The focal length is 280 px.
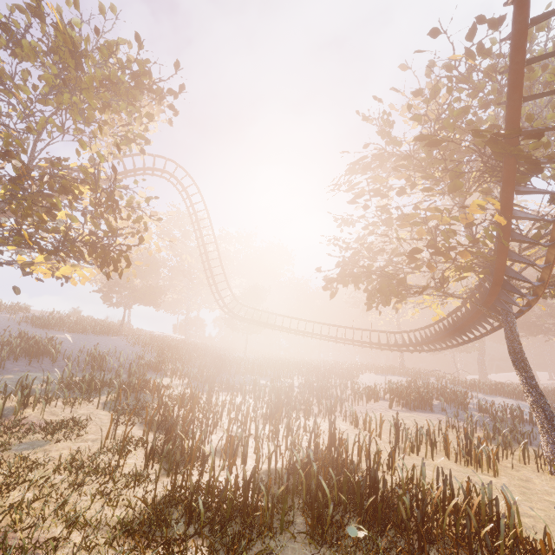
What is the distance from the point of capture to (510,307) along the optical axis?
13.0m

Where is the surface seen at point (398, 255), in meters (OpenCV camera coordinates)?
(6.59, -1.21, 15.12)

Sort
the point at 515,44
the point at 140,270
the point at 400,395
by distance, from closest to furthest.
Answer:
1. the point at 515,44
2. the point at 400,395
3. the point at 140,270

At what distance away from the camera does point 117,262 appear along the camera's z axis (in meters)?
10.8

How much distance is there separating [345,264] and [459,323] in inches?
365

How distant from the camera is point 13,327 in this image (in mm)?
28453

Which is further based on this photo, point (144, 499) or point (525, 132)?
point (525, 132)

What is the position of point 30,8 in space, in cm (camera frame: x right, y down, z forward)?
(-850, -928, 956)

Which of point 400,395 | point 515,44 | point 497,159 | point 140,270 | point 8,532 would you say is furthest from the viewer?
point 140,270

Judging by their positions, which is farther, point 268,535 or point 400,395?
point 400,395

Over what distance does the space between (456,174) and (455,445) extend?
39.1 feet

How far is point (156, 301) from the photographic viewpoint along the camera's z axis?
42.1 metres

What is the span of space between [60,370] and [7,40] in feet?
52.3

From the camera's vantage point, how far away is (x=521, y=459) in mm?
11930

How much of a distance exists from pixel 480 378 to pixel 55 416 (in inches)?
2476

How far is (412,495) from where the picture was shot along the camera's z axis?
291 inches

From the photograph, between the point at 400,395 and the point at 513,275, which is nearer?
the point at 513,275

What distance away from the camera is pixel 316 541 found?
588cm

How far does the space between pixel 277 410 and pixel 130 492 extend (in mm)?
8372

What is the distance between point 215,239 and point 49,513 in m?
26.7

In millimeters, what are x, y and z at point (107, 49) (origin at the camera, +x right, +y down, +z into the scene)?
(-6844, -9190, 11203)

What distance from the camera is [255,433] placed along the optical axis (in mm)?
10773

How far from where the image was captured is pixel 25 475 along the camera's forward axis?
6742 millimetres
